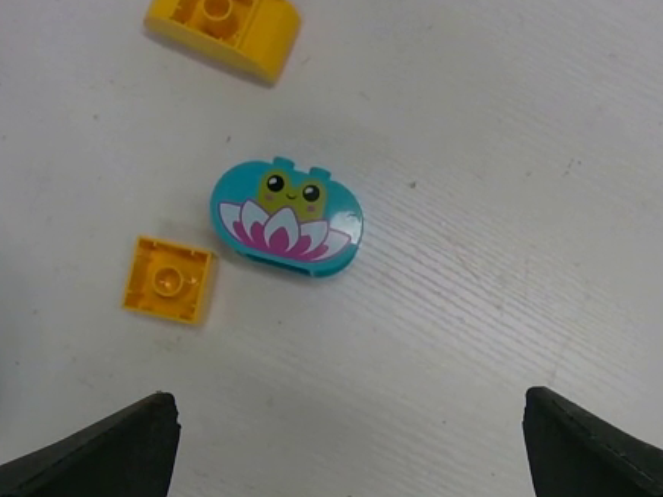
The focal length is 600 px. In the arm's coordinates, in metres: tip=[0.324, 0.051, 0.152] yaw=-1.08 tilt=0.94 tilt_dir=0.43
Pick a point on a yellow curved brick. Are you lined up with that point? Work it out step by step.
Yellow curved brick: pixel (222, 17)
Spot straight below the gripper: (339, 389)
Error right in the picture ≈ -0.049 m
Error up in the picture ≈ 0.159 m
Picture right, in the arm's axes = (cos(yaw), sin(yaw)) = (cos(-1.08), sin(-1.08)) = (0.471, -0.882)
Picture up, in the arm's axes = (-sin(yaw), cos(yaw)) = (0.882, 0.471)
Move = error right × picture right + error up × picture up = -0.049 × (0.471, -0.882) + 0.159 × (0.882, 0.471) = (0.117, 0.118) m
New position = tip + move = (0.324, 0.051) + (0.117, 0.118) = (0.441, 0.169) m
Distance to move = √(0.117² + 0.118²) = 0.166 m
Lined up (within 0.02 m)? 0.166 ≥ 0.02, so no
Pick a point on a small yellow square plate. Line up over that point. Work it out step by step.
Small yellow square plate: pixel (169, 281)
Spot straight below the gripper: (339, 389)
Error right in the picture ≈ -0.073 m
Error up in the picture ≈ 0.048 m
Picture right, in the arm's axes = (cos(yaw), sin(yaw)) = (cos(-1.08), sin(-1.08)) = (0.471, -0.882)
Picture up, in the arm's axes = (-sin(yaw), cos(yaw)) = (0.882, 0.471)
Move = error right × picture right + error up × picture up = -0.073 × (0.471, -0.882) + 0.048 × (0.882, 0.471) = (0.008, 0.087) m
New position = tip + move = (0.324, 0.051) + (0.008, 0.087) = (0.332, 0.138) m
Distance to move = √(0.008² + 0.087²) = 0.087 m
Lined up already (within 0.02 m)? 0.087 ≥ 0.02, so no
